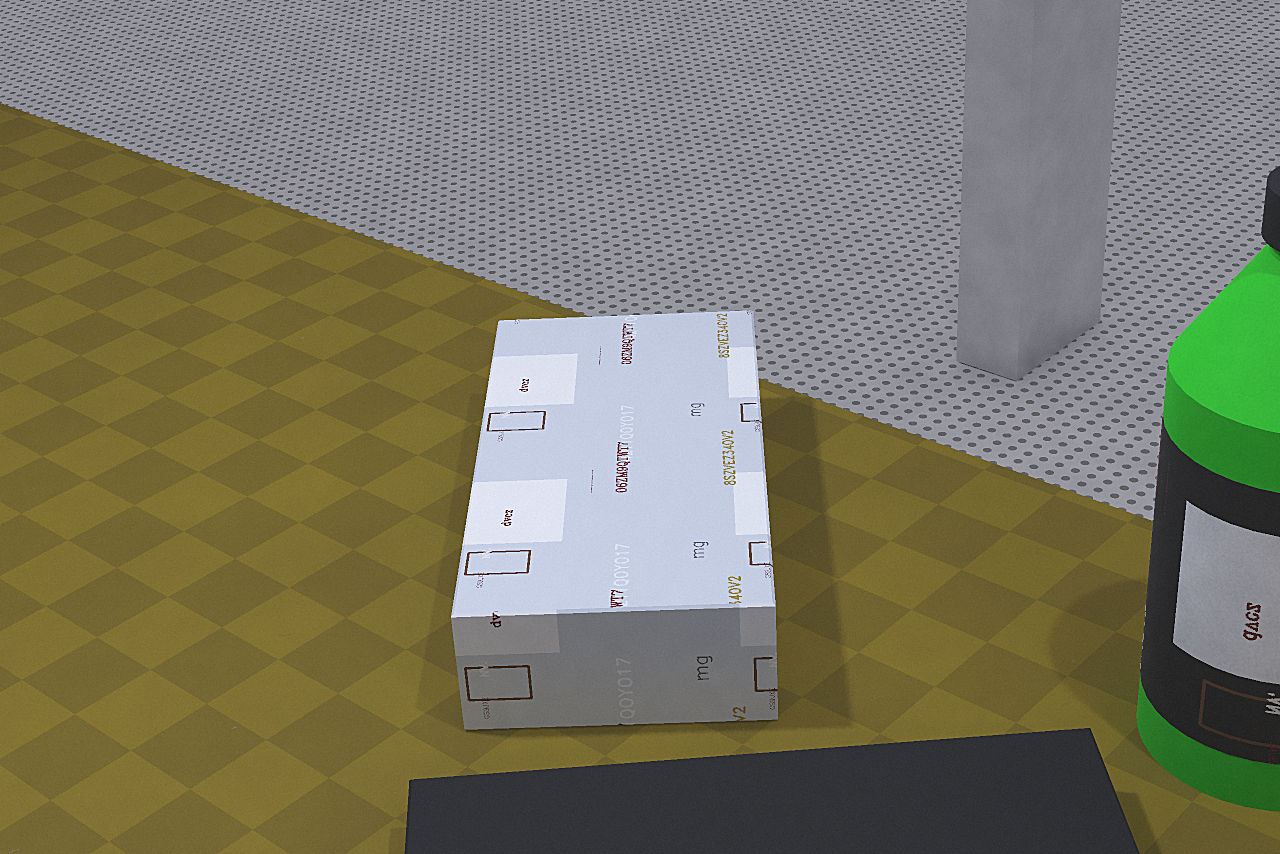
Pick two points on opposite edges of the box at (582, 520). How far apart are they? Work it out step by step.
Real span ≈ 8.5 cm
Endpoints: (466, 524), (768, 515)
Span in the image = √((768 - 466)² + (524 - 515)²) = 302 px
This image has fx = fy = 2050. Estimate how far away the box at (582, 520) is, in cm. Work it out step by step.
Distance from the camera = focal length × real span / span in the image = 2050 × 8.5 / 302 = 57.7 cm
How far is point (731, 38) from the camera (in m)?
3.476
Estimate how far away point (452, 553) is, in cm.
63.6
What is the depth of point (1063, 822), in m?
0.486
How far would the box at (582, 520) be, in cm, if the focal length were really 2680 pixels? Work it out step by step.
Distance from the camera = focal length × real span / span in the image = 2680 × 8.5 / 302 = 75.4 cm
